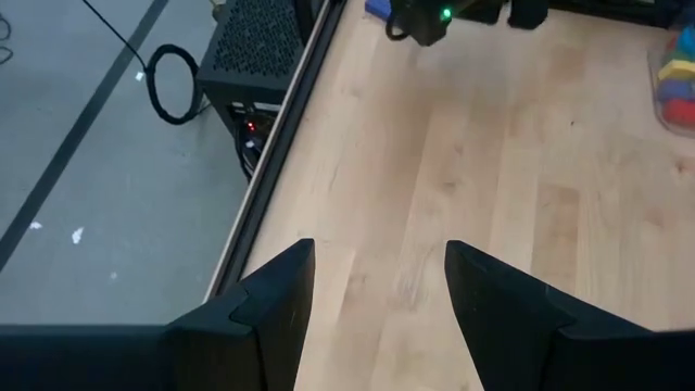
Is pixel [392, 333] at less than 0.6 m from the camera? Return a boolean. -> true
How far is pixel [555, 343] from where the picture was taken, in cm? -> ~5.8 cm
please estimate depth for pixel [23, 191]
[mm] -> ~1360 mm
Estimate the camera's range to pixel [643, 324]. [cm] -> ~36.0 cm
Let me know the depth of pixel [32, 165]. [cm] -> ~140.1 cm
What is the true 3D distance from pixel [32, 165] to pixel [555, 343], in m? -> ~1.888 m
